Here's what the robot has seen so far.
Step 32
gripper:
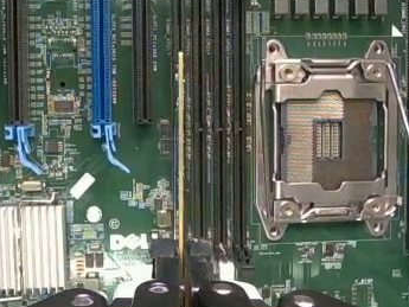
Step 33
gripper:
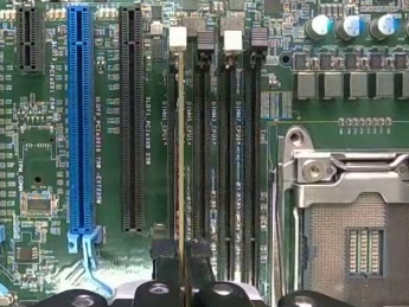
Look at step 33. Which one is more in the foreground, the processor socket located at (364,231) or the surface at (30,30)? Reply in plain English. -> That would be the surface at (30,30).
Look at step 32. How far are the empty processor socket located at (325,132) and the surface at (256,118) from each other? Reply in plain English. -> About 1.5 inches, straight-line.
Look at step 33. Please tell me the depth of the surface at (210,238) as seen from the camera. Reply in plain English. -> It's roughly 7.7 inches from the lens.
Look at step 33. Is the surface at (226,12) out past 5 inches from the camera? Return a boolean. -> True
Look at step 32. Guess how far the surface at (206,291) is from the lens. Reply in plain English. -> Maybe 4.5 inches.
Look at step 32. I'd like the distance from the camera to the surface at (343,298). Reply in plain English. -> The camera is 10.4 inches from the surface at (343,298).
